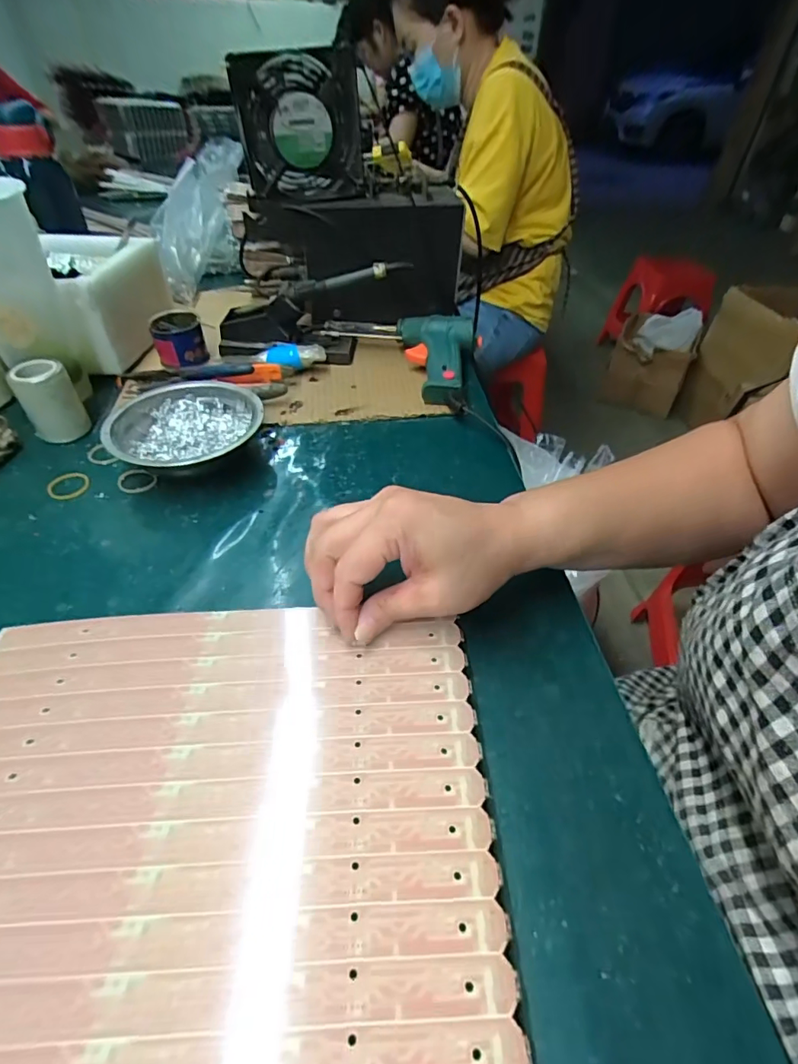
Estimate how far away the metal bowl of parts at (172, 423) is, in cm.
44.3
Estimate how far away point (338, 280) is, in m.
0.534
